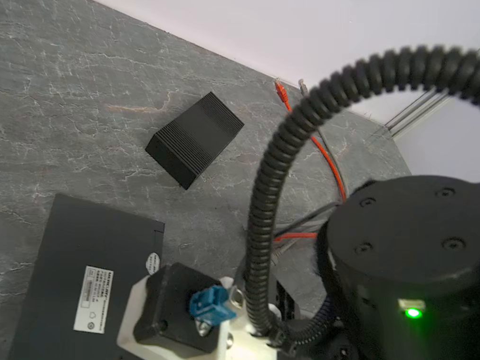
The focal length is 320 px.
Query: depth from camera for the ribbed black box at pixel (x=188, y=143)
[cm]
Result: 38.0 cm
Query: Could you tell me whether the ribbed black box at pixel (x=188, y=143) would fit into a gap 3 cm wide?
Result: no
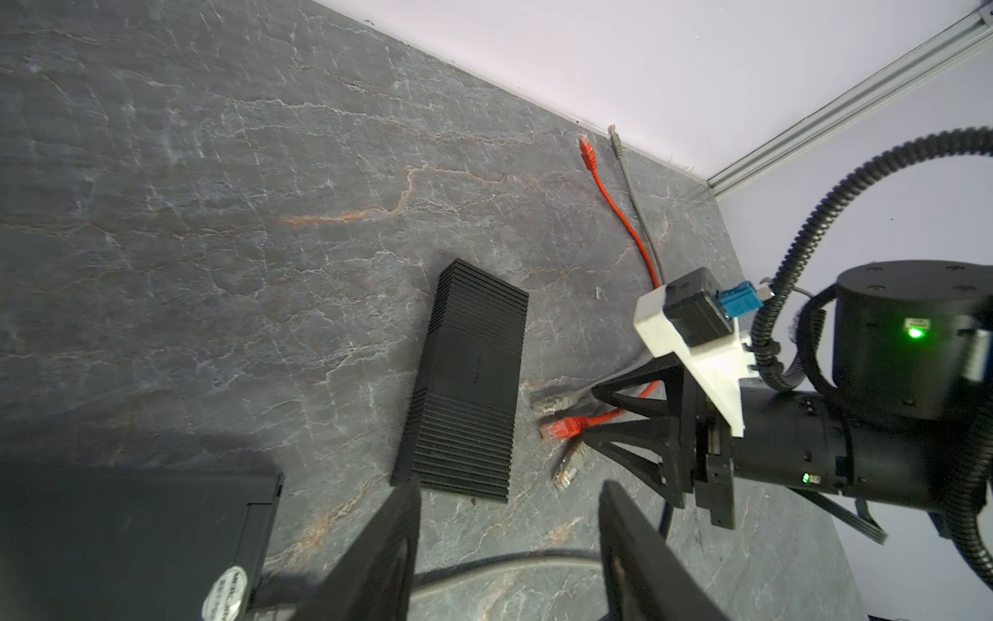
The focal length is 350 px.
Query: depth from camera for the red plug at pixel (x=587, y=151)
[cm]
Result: 39.9 cm
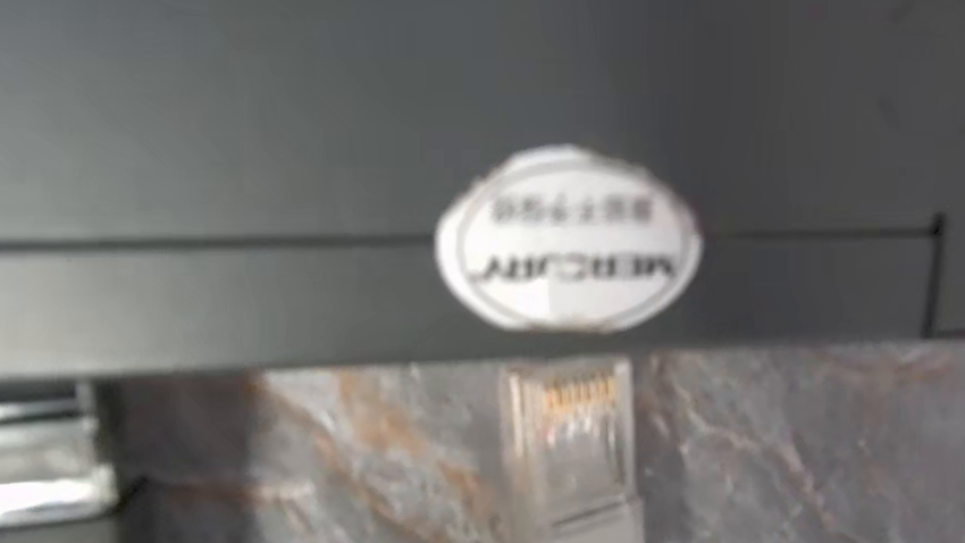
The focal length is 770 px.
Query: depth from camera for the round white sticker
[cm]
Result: 5.7 cm
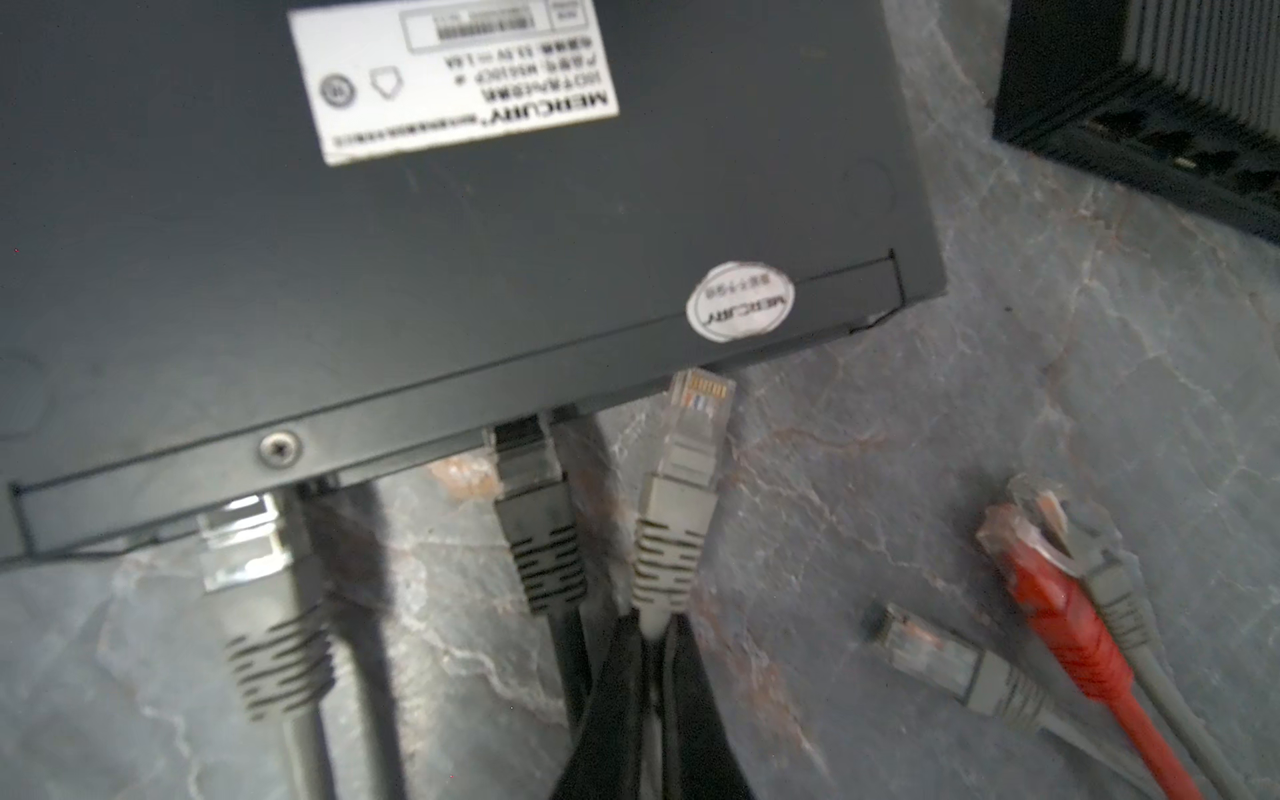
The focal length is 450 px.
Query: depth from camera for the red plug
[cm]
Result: 10.3 cm
